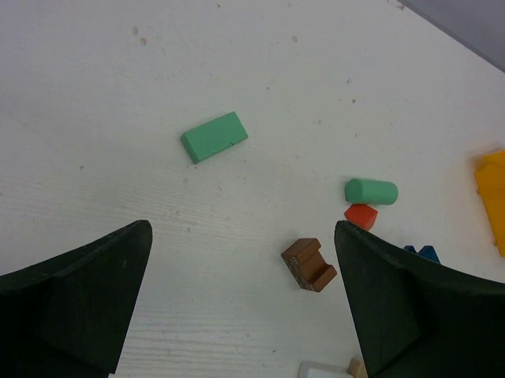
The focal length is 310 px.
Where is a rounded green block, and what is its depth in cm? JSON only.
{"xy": [372, 192], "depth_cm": 35.4}
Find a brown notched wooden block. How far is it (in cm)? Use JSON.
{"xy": [302, 257], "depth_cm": 29.7}
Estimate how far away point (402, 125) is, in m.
0.443
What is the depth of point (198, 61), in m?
0.311
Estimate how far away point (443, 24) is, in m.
0.561
